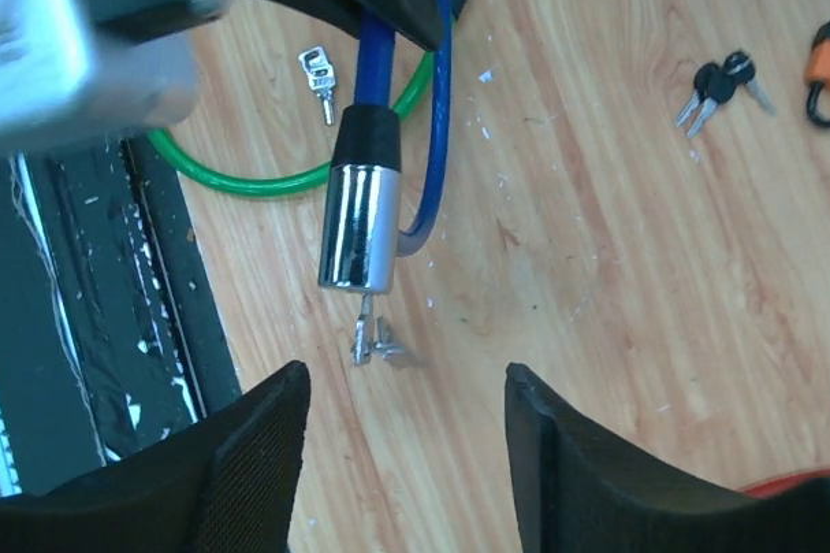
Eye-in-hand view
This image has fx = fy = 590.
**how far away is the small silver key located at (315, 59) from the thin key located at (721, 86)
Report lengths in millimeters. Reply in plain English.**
The direct distance between the thin key located at (721, 86) and the small silver key located at (315, 59) works out to 288 mm.

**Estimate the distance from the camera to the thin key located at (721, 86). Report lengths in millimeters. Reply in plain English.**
The camera's distance to the thin key located at (721, 86) comes out to 417 mm.

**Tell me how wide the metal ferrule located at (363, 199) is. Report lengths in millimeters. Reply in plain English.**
Side to side, the width of the metal ferrule located at (363, 199) is about 24 mm.

